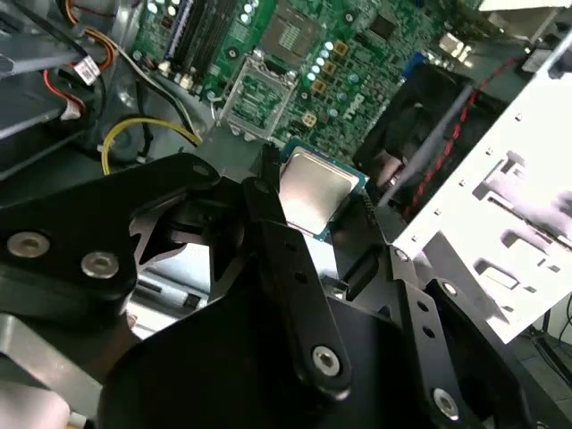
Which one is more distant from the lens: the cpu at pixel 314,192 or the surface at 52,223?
cpu at pixel 314,192
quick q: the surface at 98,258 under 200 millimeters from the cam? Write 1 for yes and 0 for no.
1
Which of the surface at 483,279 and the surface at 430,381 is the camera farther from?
surface at 483,279
